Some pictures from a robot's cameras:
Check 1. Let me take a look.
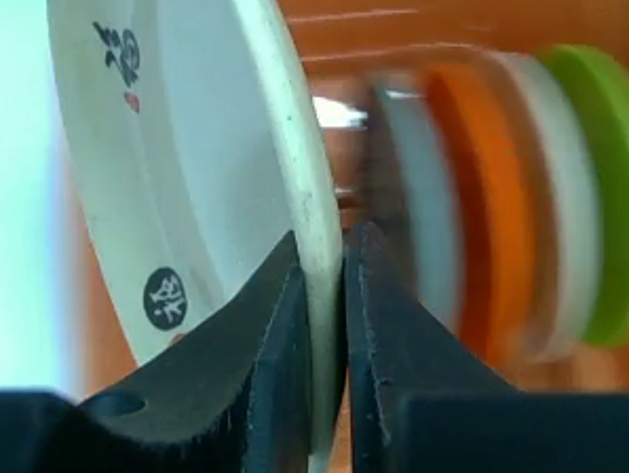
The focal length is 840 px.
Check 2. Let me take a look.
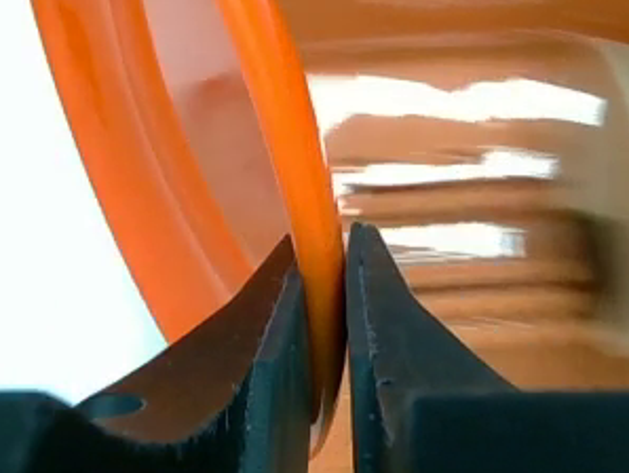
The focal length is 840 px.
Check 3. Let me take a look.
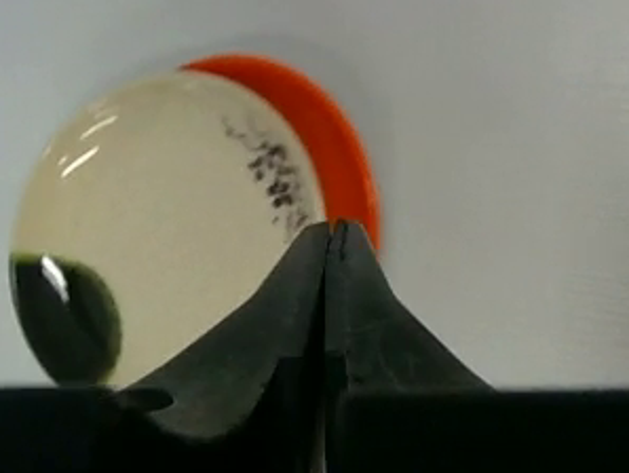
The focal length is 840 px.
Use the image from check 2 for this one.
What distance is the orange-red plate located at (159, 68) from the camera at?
21.4 centimetres.
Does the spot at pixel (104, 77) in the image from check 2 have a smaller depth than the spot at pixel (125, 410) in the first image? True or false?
False.
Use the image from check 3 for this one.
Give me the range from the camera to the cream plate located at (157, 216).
38.8 centimetres.
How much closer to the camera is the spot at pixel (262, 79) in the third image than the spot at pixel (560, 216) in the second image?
11.8 centimetres.
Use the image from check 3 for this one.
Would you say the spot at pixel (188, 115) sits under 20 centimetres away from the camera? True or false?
False.
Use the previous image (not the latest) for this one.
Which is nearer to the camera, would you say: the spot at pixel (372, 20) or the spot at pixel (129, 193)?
The spot at pixel (129, 193).
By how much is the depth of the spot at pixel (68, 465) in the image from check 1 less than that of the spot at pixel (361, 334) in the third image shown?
5.8 centimetres.
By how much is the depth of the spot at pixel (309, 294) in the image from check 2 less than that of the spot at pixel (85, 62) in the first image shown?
10.8 centimetres.
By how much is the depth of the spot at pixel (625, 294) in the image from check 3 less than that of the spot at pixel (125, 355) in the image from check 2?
15.2 centimetres.
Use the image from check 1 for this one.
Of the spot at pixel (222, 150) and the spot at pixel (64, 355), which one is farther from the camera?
The spot at pixel (64, 355).
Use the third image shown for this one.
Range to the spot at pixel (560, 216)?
33.3 centimetres.
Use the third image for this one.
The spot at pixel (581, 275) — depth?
32.8 centimetres.
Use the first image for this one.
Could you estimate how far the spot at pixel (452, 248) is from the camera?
33.5 centimetres.
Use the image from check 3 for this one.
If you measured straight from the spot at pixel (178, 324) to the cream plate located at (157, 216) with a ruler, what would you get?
5.0 centimetres.
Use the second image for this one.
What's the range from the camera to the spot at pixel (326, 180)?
11.9 centimetres.
